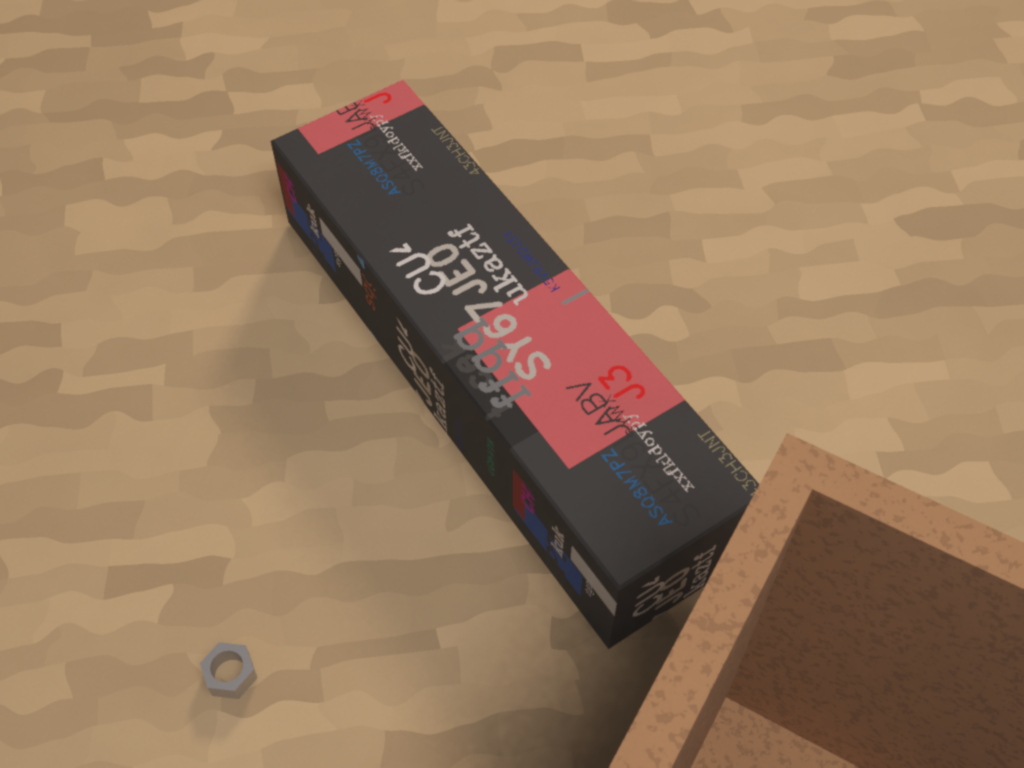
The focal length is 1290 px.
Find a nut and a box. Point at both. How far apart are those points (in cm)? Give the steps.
Nut: pixel (221, 657), depth ≈ 35.0 cm
Box: pixel (515, 360), depth ≈ 35.8 cm
Offset in the image plane ≈ 11.4 cm
Depth offset = 35.8 - 35.0 = 0.8 cm
Total distance = √(offset in the image plane² + depth offset²) = √(11.4² + 0.8²) = 11.4 cm
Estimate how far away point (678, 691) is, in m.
0.225
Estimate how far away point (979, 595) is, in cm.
24.5
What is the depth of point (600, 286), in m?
0.424
